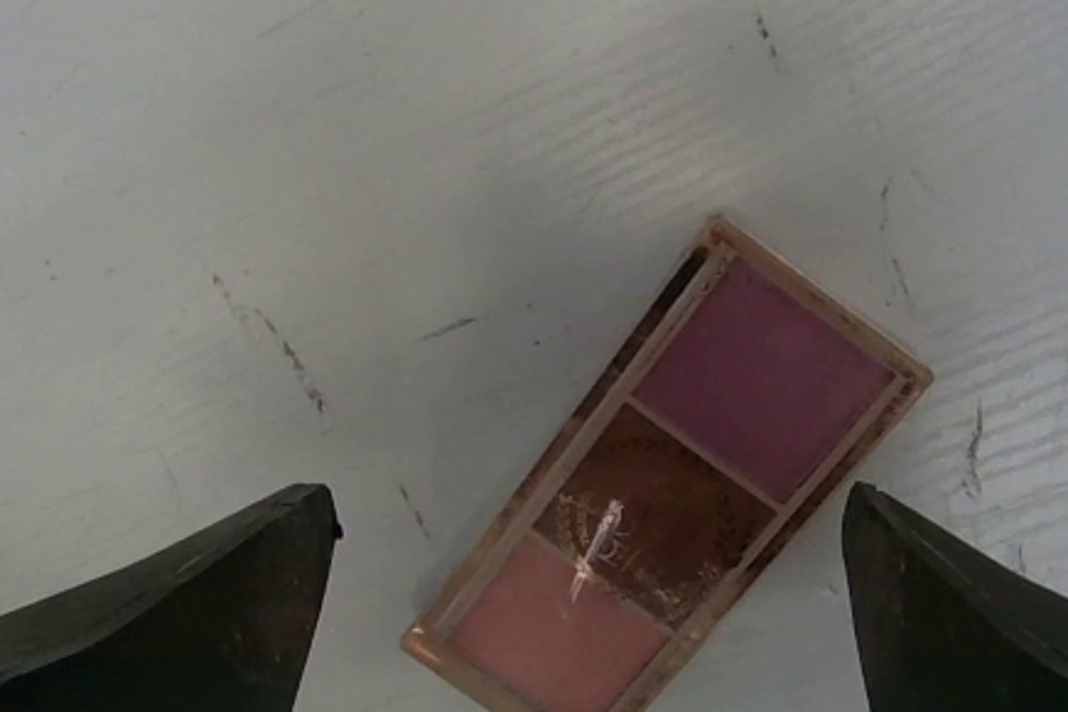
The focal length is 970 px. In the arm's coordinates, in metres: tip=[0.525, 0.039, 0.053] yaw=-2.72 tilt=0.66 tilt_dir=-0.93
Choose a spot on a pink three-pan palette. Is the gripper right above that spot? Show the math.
Pink three-pan palette: pixel (664, 492)
Where the gripper would land: (620, 457)
Offset right in the picture ≈ 0.008 m
Offset up in the picture ≈ -0.006 m
Picture right, in the arm's axes = (cos(yaw), sin(yaw)) = (cos(-2.72), sin(-2.72)) = (-0.912, -0.409)
Picture up, in the arm's axes = (-sin(yaw), cos(yaw)) = (0.409, -0.912)
Move = offset right × picture right + offset up × picture up = 0.008 × (-0.912, -0.409) + (-0.006) × (0.409, -0.912) = (-0.010, 0.002) m
Goal = tip + move = (0.525, 0.039) + (-0.010, 0.002) = (0.515, 0.041) m
Length of the move = √((-0.010)² + 0.002²) = 0.010 m
Lined up (within 0.02 m)? 0.010 < 0.02, so yes
